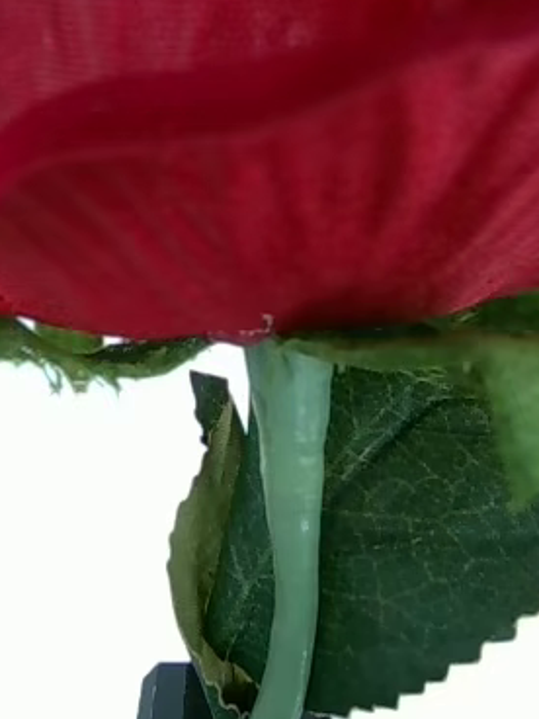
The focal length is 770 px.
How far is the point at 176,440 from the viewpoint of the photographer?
0.28 metres

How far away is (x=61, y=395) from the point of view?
261 mm

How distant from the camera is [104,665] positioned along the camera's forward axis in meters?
0.29

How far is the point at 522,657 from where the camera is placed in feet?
1.12

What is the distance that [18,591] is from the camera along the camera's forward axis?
10.94 inches

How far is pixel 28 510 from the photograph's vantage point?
27.0cm

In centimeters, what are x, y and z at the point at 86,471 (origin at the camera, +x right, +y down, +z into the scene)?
(-6.5, 4.0, 27.2)

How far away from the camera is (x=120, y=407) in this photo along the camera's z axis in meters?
0.27

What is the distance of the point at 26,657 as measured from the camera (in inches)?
11.25

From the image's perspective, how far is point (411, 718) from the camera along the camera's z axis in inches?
13.22
